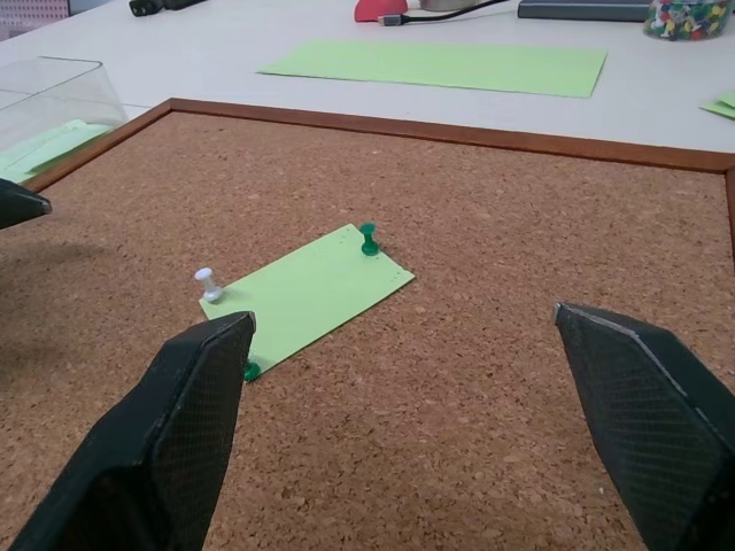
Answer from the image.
Query: camera to point (118,186) distance pls
Measure in mm. Don't use digits.
Result: Two hundred seventy-two millimetres
Query: For this photo, is point (512,512) or point (314,243) closer to the camera?
Result: Point (512,512)
Query: Give the depth of point (644,199) relative to the camera. Measure in mm. Don't use digits.
Result: Two hundred three millimetres
